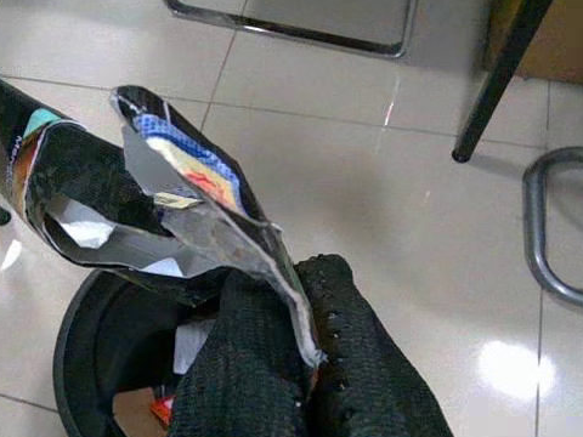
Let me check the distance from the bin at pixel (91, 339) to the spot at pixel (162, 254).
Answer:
17.3 inches
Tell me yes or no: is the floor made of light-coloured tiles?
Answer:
Yes, it is.
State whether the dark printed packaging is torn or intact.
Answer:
Torn open
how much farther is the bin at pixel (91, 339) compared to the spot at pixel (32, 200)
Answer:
15.0 inches
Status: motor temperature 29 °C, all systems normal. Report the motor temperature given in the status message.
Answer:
29 °C
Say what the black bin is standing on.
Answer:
The black bin is standing on the tiled floor.
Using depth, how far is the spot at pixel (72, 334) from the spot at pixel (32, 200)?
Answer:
15.6 inches
